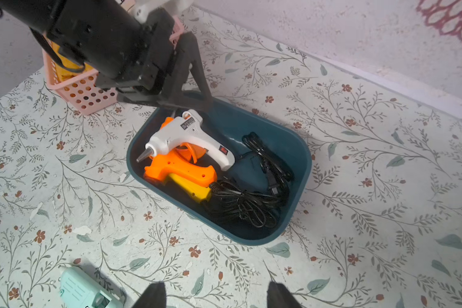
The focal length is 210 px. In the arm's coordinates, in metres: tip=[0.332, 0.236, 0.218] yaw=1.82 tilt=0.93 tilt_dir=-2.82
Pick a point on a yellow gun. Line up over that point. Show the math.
Yellow gun: pixel (191, 189)
Spot straight below the gripper: (231, 292)
Error right in the image ≈ -0.057 m
Error up in the image ≈ 0.131 m
Image right, in the arm's axes = (cos(yaw), sin(yaw)) = (cos(1.82), sin(1.82)) = (-0.247, 0.969)
Image up, in the arm's axes = (-sin(yaw), cos(yaw)) = (-0.969, -0.247)
Move = error right · image right + error up · image up = -0.057 · (-0.247, 0.969) + 0.131 · (-0.969, -0.247) = (-0.113, -0.088) m
Goal = tip + move = (0.332, 0.236) + (-0.113, -0.088) = (0.219, 0.148) m
Length of the move = √((-0.113)² + (-0.088)²) = 0.143 m
Lined up already (within 0.02 m)? 0.143 ≥ 0.02, so no
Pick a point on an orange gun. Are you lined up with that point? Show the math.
Orange gun: pixel (179, 170)
Spot straight below the gripper: (231, 292)
Error right in the image ≈ -0.073 m
Error up in the image ≈ 0.154 m
Image right, in the arm's axes = (cos(yaw), sin(yaw)) = (cos(1.82), sin(1.82)) = (-0.247, 0.969)
Image up, in the arm's axes = (-sin(yaw), cos(yaw)) = (-0.969, -0.247)
Move = error right · image right + error up · image up = -0.073 · (-0.247, 0.969) + 0.154 · (-0.969, -0.247) = (-0.131, -0.109) m
Goal = tip + move = (0.332, 0.236) + (-0.131, -0.109) = (0.201, 0.127) m
Length of the move = √((-0.131)² + (-0.109)²) = 0.170 m
Lined up (within 0.02 m)? 0.170 ≥ 0.02, so no
